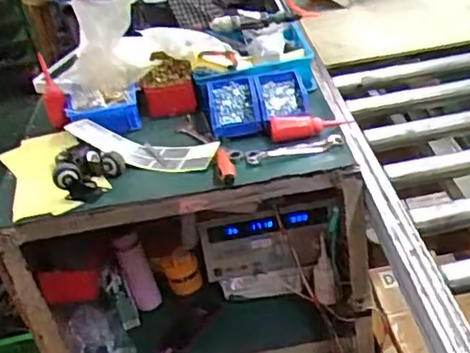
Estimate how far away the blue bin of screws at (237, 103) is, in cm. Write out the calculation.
Endpoints: (226, 78), (237, 137)
Physical size ≈ 12.1 cm
Size in the image = √((237 − 226)² + (137 − 78)²) = 60 px
Focal length ≈ 610 px
Depth = focal length × physical size ÷ size in the image = 610 × 12.1 ÷ 60 = 123.0 cm
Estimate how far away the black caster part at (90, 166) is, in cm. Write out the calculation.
Endpoints: (52, 169), (125, 169)
Physical size ≈ 13.2 cm
Size in the image = 125 − 52 = 73 px
Depth = focal length × physical size ÷ size in the image = 610 × 13.2 ÷ 73 = 110.3 cm
